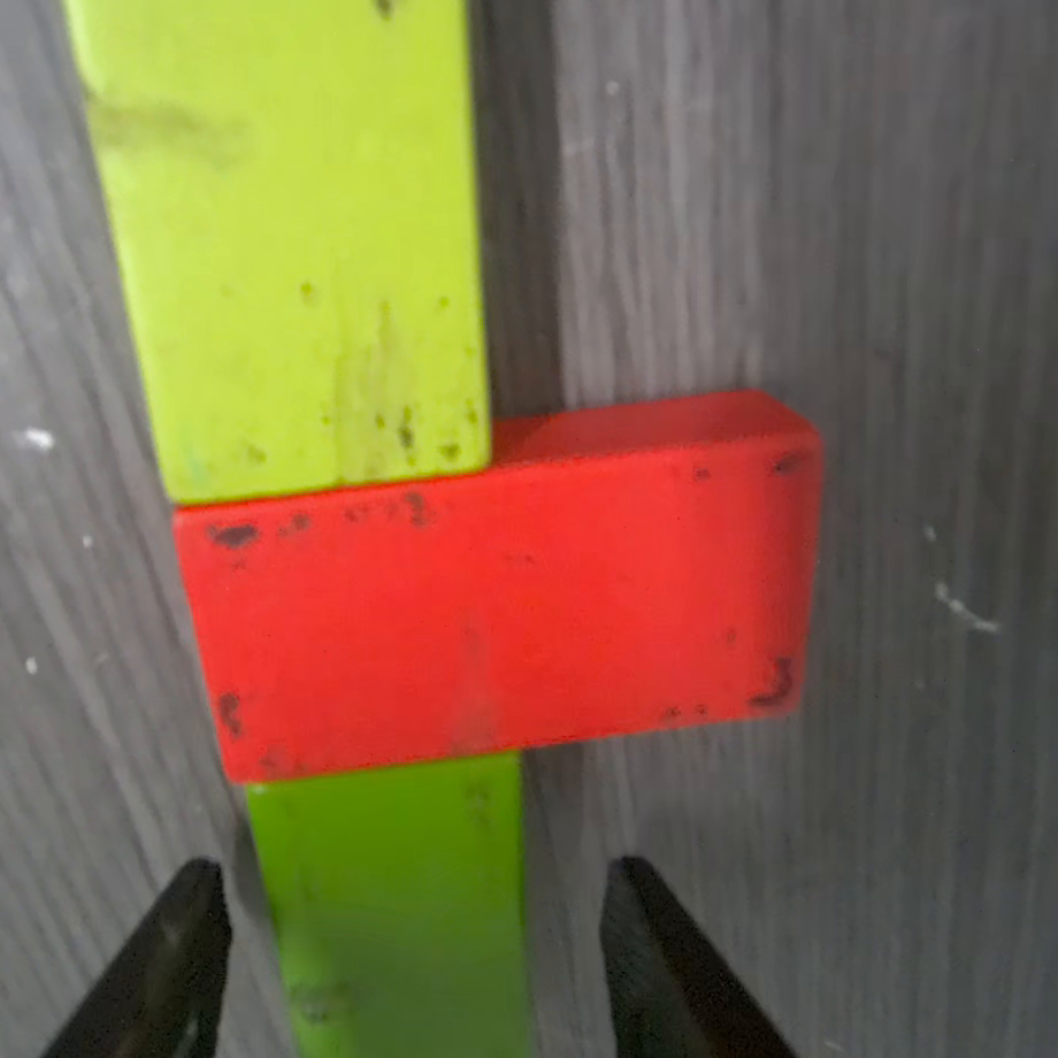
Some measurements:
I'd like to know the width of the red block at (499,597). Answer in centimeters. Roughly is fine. 3
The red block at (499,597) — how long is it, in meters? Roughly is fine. 0.06
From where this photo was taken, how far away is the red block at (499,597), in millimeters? 76
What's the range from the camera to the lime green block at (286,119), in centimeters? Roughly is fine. 6
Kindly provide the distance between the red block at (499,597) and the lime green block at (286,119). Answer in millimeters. 45
